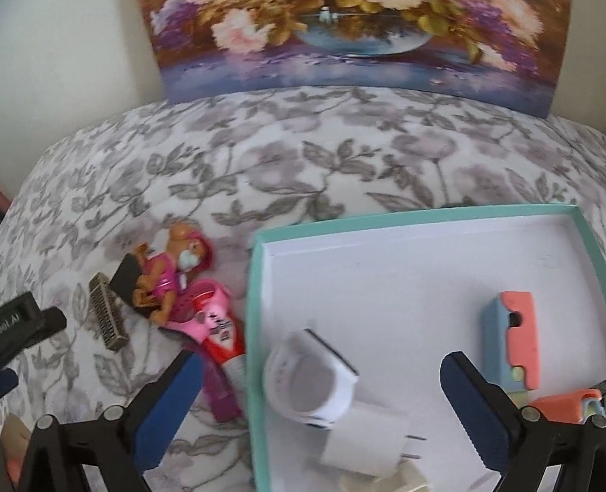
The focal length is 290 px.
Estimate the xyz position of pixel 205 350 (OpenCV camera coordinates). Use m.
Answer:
(-0.070, 0.073, 0.186)

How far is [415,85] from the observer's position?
0.322m

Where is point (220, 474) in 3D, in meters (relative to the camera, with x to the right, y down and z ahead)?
(-0.061, 0.157, 0.147)

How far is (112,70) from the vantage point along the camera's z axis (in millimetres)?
406

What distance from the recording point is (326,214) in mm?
236

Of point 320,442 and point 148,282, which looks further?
point 148,282

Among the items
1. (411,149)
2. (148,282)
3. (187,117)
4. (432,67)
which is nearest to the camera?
(148,282)

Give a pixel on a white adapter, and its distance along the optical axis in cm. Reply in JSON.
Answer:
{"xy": [368, 446], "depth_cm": 12.4}

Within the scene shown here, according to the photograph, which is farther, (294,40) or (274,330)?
(294,40)

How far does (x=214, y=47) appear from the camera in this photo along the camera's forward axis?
326mm

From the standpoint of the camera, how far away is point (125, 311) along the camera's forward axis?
223 millimetres

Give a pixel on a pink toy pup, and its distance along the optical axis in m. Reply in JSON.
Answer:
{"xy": [172, 267], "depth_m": 0.196}

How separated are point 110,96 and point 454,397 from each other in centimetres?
72.0

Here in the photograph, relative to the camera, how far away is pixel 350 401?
141 mm

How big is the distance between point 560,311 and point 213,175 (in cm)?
35.5

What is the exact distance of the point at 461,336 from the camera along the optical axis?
16.9 centimetres

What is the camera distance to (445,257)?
0.200 m

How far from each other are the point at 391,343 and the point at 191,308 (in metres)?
0.145

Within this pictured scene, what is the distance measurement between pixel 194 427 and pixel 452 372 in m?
0.179
